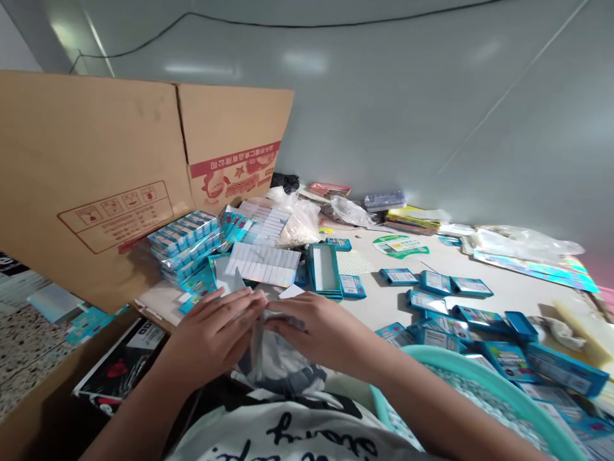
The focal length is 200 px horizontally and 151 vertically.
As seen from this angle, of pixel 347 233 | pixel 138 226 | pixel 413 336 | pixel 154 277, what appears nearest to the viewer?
pixel 138 226

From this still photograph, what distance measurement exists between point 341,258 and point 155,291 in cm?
74.2

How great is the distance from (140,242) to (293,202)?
24.28 inches

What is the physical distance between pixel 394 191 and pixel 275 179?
0.637 metres

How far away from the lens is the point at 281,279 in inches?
27.66

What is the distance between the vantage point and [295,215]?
2.875 ft

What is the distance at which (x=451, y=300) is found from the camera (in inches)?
32.95

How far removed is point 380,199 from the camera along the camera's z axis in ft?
3.865

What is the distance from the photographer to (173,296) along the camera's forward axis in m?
0.592

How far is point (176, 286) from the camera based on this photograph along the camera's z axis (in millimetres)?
605

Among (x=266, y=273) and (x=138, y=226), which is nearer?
(x=138, y=226)

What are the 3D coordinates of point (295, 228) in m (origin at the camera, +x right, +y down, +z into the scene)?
(-0.054, -0.011, 0.868)

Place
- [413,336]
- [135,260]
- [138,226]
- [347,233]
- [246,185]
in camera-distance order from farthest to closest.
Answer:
[347,233]
[246,185]
[413,336]
[135,260]
[138,226]

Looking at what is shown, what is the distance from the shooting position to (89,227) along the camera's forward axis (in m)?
0.308

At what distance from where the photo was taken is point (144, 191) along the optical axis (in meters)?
0.389

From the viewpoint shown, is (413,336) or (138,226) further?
(413,336)

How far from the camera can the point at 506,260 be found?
1.076m

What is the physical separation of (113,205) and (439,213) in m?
1.329

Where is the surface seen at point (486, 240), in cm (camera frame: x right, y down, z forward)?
(77.7, 6.1, 115.6)

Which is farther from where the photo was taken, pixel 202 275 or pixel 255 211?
pixel 255 211

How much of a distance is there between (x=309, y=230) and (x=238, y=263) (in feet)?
1.219

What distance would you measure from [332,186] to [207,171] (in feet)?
2.778

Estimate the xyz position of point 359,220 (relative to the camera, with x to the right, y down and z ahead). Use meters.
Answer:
(0.247, -0.065, 1.105)
